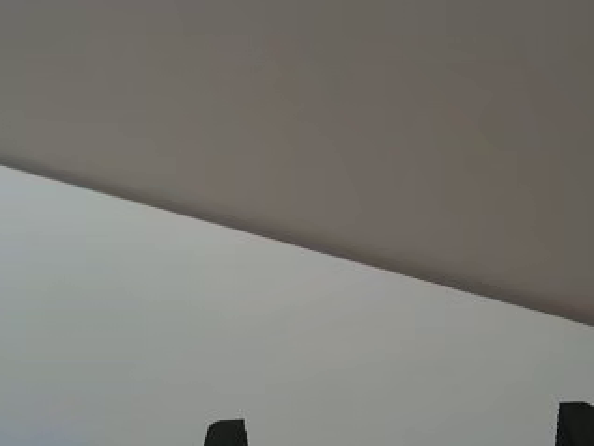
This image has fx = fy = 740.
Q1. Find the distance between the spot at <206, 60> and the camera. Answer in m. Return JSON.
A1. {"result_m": 0.456}

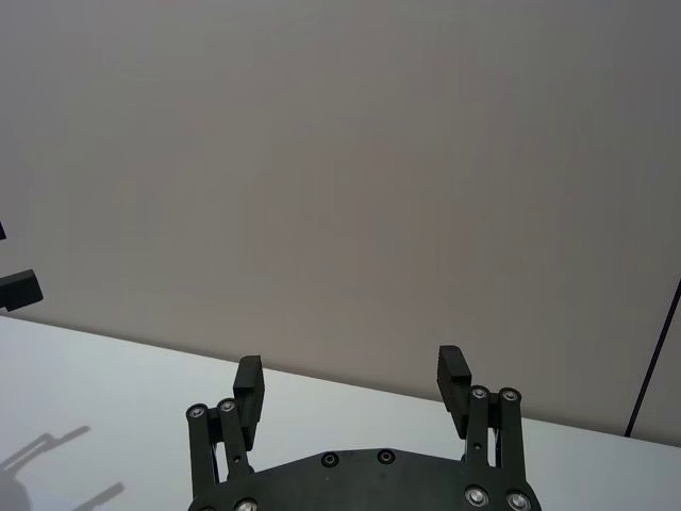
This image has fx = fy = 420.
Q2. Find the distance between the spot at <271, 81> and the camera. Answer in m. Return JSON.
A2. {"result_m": 0.383}

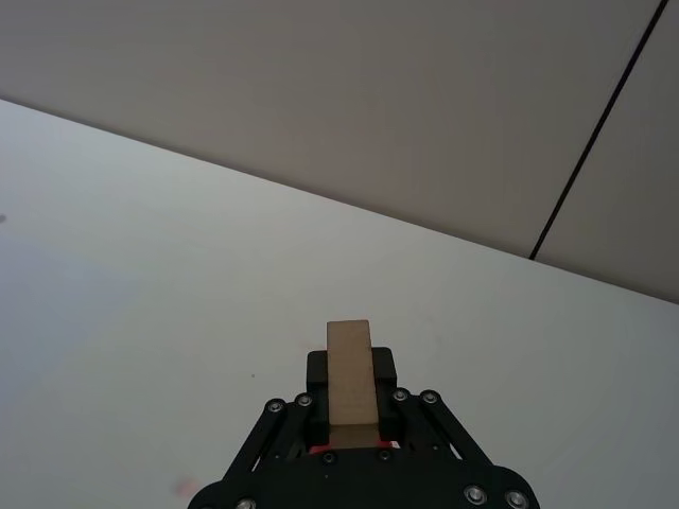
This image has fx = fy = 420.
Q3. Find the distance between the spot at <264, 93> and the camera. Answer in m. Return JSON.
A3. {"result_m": 0.413}

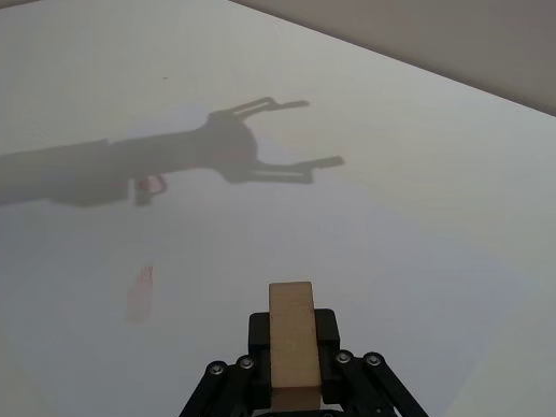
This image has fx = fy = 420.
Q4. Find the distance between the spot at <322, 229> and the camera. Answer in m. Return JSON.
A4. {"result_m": 0.262}

